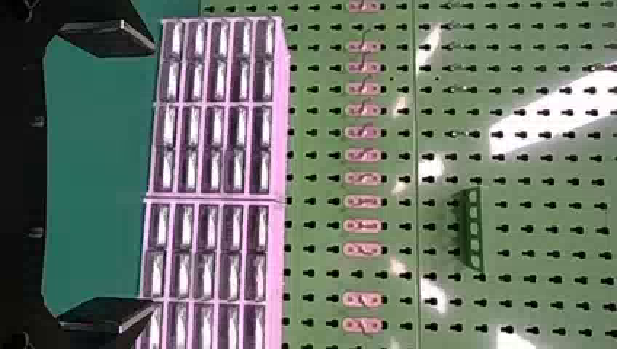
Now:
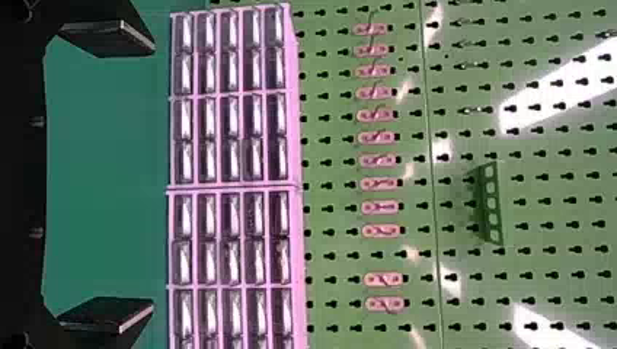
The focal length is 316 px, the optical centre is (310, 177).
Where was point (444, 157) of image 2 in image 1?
[429, 179]
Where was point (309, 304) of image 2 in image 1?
[285, 322]
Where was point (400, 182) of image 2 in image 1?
[385, 202]
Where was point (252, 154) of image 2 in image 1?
[234, 166]
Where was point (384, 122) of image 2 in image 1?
[372, 141]
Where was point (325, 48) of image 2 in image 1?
[317, 63]
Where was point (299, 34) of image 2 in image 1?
[292, 47]
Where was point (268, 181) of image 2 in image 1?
[249, 194]
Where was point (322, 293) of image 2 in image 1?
[299, 310]
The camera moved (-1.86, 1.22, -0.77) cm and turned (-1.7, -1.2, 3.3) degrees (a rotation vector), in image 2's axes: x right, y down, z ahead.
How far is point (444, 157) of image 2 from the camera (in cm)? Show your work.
Match in image 1: (429, 179)
Lens distortion: small
With the camera's turn undone = (429, 179) rotated by (1.7, 1.2, -3.3) degrees = (436, 162)
Disparity in x = 436 - 444 = -8 px, too small to triangulate
Depth by eye ≈ 67.0 cm
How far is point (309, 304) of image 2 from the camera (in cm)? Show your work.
Match in image 1: (285, 322)
Lens distortion: small
With the camera's turn undone = (285, 322) rotated by (1.7, 1.2, -3.3) degrees = (300, 312)
Disparity in x = 300 - 309 = -9 px, too small to triangulate
Depth by eye ≈ 66.7 cm
